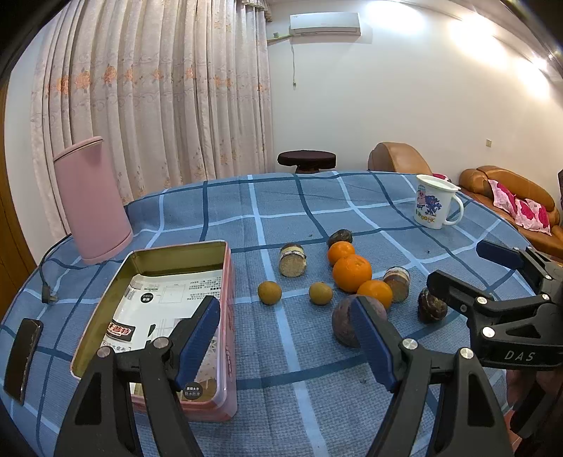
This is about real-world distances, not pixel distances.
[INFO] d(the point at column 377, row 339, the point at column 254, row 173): 2.34 m.
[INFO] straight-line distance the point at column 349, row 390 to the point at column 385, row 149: 1.65 m.
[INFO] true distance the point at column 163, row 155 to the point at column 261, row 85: 1.60 m.
